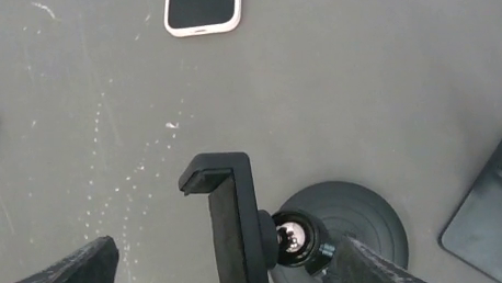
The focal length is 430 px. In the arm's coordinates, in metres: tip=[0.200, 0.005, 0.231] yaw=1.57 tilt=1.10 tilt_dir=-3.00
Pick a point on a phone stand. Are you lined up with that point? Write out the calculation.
Phone stand: pixel (292, 242)
Going straight down, the gripper lands at: (243, 248)
Error right in the picture ≈ 0.016 m
Error up in the picture ≈ 0.003 m
Picture right, in the arm's axes = (cos(yaw), sin(yaw)) = (cos(1.57), sin(1.57)) = (0.001, 1.000)
Picture up, in the arm's axes = (-sin(yaw), cos(yaw)) = (-1.000, 0.001)
Move = error right × picture right + error up × picture up = 0.016 × (0.001, 1.000) + 0.003 × (-1.000, 0.001) = (-0.003, 0.016) m
New position = tip + move = (0.200, 0.005) + (-0.003, 0.016) = (0.197, 0.021) m
Length of the move = √((-0.003)² + 0.016²) = 0.016 m
Lined up (within 0.02 m)? 0.016 < 0.02, so yes
